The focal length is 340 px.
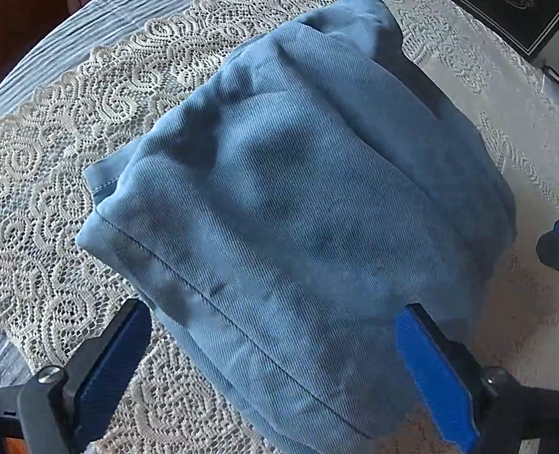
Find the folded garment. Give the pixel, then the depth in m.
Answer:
[299, 219], 0.170 m

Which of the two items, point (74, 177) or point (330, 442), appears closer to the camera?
point (330, 442)

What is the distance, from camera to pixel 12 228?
186 millimetres

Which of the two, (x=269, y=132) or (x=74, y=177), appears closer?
(x=269, y=132)

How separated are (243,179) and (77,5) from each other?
4.682ft

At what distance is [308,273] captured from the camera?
160mm

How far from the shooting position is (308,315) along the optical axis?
0.488 feet

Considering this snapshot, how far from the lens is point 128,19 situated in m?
0.27

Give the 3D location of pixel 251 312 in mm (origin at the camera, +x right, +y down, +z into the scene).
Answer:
(-12, 38, 150)

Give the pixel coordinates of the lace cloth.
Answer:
(60, 180)

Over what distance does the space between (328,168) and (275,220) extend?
0.04 meters

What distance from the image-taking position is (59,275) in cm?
18.4

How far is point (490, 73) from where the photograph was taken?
35.8cm

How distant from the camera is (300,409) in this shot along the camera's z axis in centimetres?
14.5

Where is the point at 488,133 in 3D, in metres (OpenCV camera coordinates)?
(0.225, -0.097, 0.307)

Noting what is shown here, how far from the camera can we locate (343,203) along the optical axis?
6.63 inches

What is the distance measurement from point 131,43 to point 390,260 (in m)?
0.28

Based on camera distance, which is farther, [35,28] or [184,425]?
[35,28]

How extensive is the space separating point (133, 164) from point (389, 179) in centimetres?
12.8
